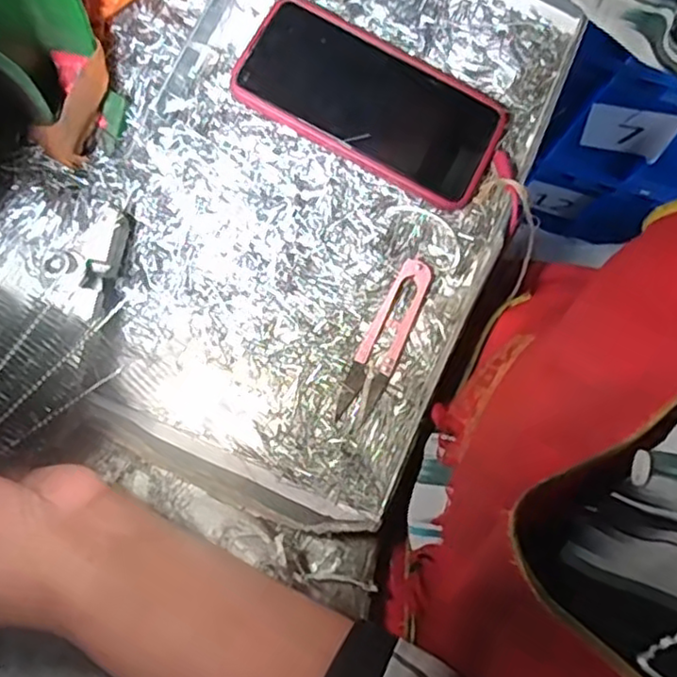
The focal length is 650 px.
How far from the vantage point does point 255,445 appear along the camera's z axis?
369 millimetres

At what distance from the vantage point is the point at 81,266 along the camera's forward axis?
31.0 cm

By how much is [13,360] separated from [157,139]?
15.1cm

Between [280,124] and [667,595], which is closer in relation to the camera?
[667,595]

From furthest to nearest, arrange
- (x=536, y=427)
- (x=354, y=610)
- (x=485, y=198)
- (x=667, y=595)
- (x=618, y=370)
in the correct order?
(x=485, y=198) → (x=354, y=610) → (x=536, y=427) → (x=618, y=370) → (x=667, y=595)

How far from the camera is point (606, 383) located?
263 millimetres

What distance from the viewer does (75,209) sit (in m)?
0.314

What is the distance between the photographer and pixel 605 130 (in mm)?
781

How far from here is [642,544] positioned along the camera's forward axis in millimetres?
223

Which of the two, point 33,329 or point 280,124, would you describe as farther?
point 280,124

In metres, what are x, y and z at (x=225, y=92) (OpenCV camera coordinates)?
(-0.069, -0.150, 0.388)

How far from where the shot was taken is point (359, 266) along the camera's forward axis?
15.25 inches

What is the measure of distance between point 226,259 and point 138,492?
0.139 meters

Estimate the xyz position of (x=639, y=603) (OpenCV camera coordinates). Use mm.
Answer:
(95, 84, 212)

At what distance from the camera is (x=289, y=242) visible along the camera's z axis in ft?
1.247

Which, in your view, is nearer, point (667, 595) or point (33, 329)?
point (667, 595)

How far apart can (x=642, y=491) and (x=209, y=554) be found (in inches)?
6.56

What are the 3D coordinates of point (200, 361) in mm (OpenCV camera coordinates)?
(-80, 13, 375)

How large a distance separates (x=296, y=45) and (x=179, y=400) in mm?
225

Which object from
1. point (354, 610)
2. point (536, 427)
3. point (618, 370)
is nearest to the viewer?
point (618, 370)

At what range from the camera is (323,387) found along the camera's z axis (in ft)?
1.229

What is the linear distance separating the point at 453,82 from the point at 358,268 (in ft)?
0.439

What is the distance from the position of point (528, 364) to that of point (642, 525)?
0.104m
